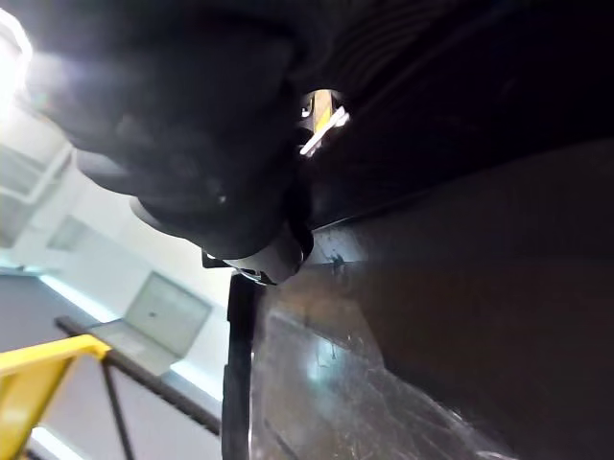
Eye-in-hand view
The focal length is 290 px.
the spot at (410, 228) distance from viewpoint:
8.8 cm.
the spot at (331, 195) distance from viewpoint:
9.6 cm.
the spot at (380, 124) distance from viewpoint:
6.9 cm.
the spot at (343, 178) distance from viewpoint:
8.7 cm.
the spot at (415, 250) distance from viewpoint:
8.7 cm.
